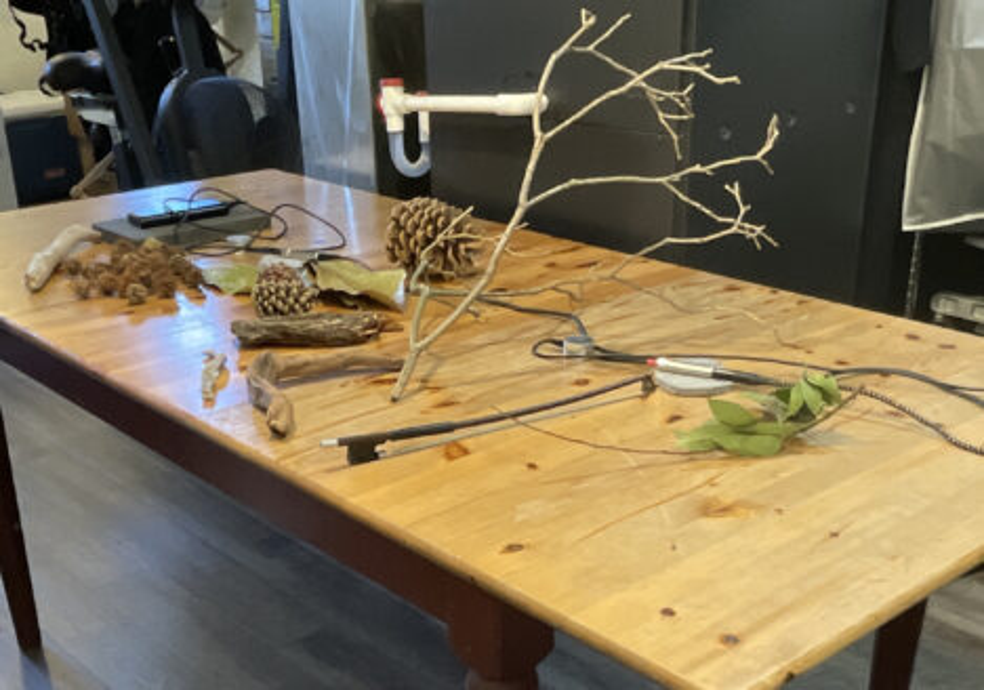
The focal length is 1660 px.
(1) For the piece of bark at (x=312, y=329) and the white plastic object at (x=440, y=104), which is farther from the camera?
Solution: white plastic object
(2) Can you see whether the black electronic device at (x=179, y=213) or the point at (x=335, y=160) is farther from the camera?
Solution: point at (x=335, y=160)
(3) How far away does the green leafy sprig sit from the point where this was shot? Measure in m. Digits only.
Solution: 2.32
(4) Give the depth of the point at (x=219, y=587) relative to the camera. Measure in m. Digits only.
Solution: 3.69
